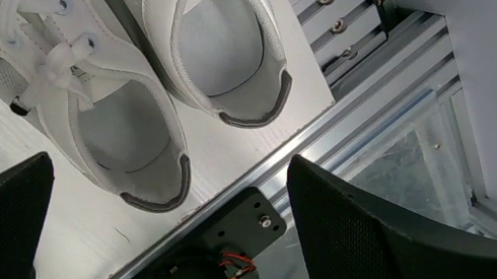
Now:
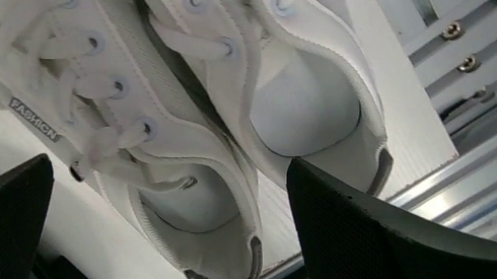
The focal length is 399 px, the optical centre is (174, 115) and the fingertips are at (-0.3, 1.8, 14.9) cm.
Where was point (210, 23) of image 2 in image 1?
out of view
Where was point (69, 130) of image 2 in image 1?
[10, 51]
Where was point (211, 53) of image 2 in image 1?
out of view
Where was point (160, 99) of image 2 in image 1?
[101, 18]
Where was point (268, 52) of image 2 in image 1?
out of view
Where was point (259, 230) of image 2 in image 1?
[186, 149]
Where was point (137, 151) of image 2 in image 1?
[83, 63]
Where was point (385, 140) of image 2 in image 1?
[285, 63]
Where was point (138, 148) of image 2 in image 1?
[84, 61]
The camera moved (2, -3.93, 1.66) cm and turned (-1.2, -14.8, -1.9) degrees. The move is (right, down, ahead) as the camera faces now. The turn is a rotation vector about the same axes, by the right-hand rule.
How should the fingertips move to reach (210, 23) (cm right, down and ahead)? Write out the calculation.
In image 1: out of view, so can't triangulate
Estimated depth ≈ 14.2 cm
Right of the camera = (x - centre x) * depth / focal length = (210 - 174) * 14.2 / 399 = 1.3 cm
Down from the camera = (y - centre y) * depth / focal length = (23 - 115) * 14.2 / 399 = -3.3 cm
From the fingertips = (right, down, depth) - fingertips = (1.3, -3.3, 14.2) - (-0.3, 1.8, 14.9) = (1.6, -5.1, -0.7) cm
Between the fingers? no
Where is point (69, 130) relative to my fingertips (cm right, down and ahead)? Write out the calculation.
In image 1: (10, 51)
Lens distortion: small
Without the rotation = (10, 51) rotated by (1.2, 14.8, 1.9) degrees = (123, 43)
Shift in y = 43 - 130 = -87 px
Pixels from centre = 43 - 115 = -72 px
Depth = (focal length * move down - pixels from centre * move ahead) / shift = (399 * (-3.93) - (-72) * 1.66) / (-87) = (-1568.07 - (-119.52)) / (-87) = -1448.55 / (-87) = 16.6 cm
Right of the camera = (x - centre x) * depth / focal length = (69 - 174) * 16.6 / 399 = -4.4 cm
Down from the camera = (y - centre y) * depth / focal length = (130 - 115) * 16.6 / 399 = 0.6 cm
From the fingertips = (right, down, depth) - fingertips = (-4.4, 0.6, 16.6) - (-0.3, 1.8, 14.9) = (-4.1, -1.2, 1.7) cm
Between the fingers? no
